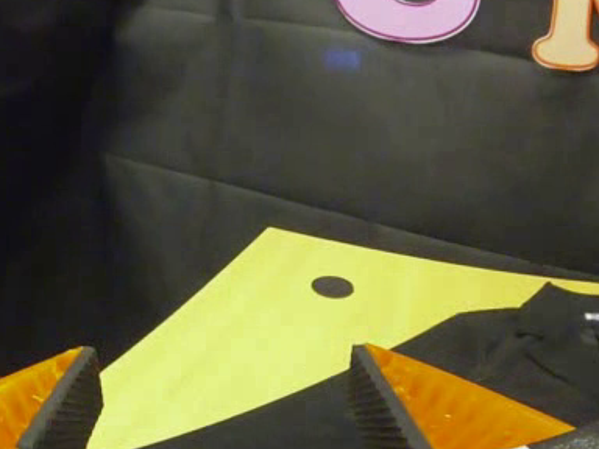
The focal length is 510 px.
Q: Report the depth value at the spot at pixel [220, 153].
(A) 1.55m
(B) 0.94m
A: B
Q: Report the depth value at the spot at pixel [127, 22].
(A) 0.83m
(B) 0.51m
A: A
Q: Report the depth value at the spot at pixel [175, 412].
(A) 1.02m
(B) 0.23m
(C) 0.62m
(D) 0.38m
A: D
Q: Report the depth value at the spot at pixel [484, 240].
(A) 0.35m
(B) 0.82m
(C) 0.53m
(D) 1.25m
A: B
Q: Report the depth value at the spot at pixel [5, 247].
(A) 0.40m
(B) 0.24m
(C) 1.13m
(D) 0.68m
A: D
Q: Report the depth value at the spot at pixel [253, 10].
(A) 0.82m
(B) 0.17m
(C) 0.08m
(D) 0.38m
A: A
